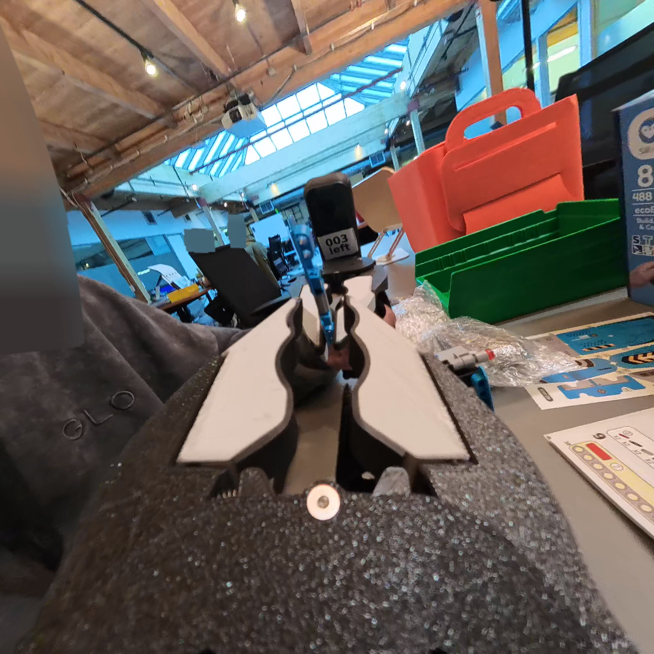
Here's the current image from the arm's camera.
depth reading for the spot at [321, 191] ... 252 millimeters
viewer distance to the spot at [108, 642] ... 37 millimeters
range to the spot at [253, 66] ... 3916 millimeters
